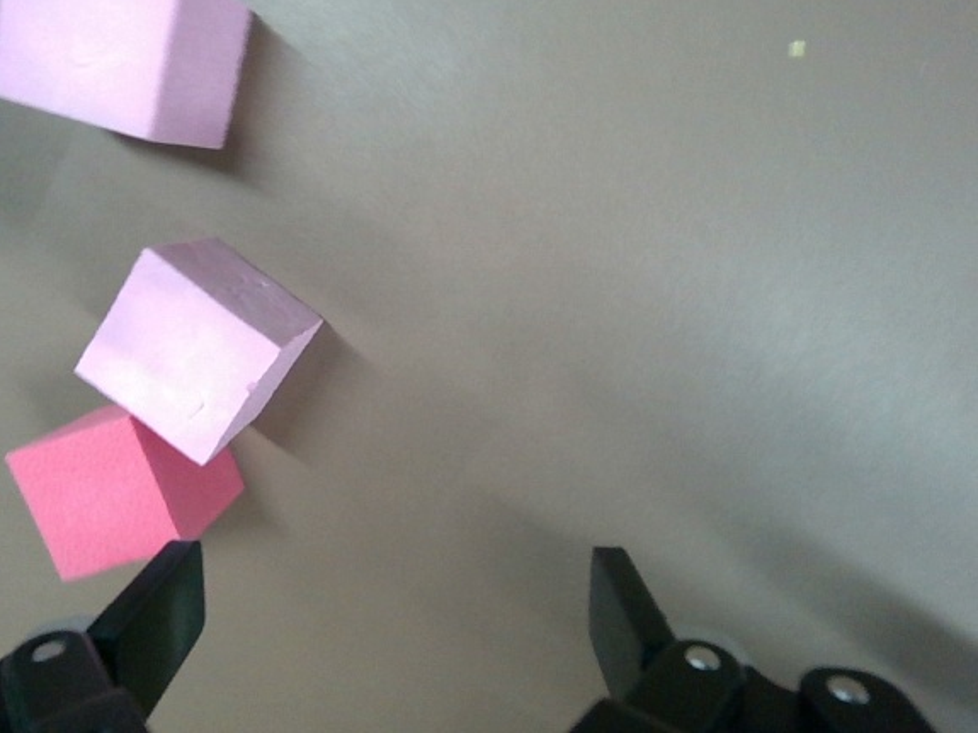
Question: What would it take, sideways and vertically, for the arm to point at the pink block near column 201, row 334, in cm?
Answer: 7.9 to the left, 5.4 up

Question: Side of the matte pink foam cube near column 114, row 36 with respect to the end effector: left or right?
Answer: left

Question: Along the approach axis only, how far from the fingertips to the pink block near column 201, row 334, in cm? Number only.
Answer: 8.6

